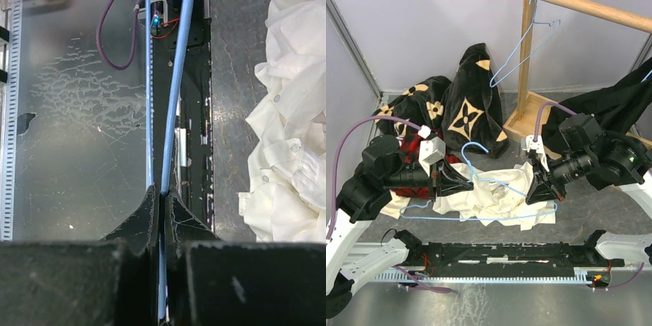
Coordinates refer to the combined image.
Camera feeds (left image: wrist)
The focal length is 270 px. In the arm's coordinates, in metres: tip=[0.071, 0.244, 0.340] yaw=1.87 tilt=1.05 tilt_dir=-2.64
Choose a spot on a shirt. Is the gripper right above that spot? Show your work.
Shirt: pixel (316, 136)
Going straight down, the gripper lands at: (226, 195)
Offset right in the picture ≈ 0.129 m
Offset up in the picture ≈ 0.079 m
Picture right, in the arm's axes = (cos(yaw), sin(yaw)) = (cos(1.87), sin(1.87)) = (-0.295, 0.956)
Picture up, in the arm's axes = (-sin(yaw), cos(yaw)) = (-0.956, -0.295)
Move = offset right × picture right + offset up × picture up = 0.129 × (-0.295, 0.956) + 0.079 × (-0.956, -0.295) = (-0.114, 0.100) m
Target = tip + move = (0.071, 0.244) + (-0.114, 0.100) = (-0.043, 0.344) m
Distance to move = √((-0.114)² + 0.100²) = 0.152 m
Lined up (within 0.02 m)? 0.152 ≥ 0.02, so no
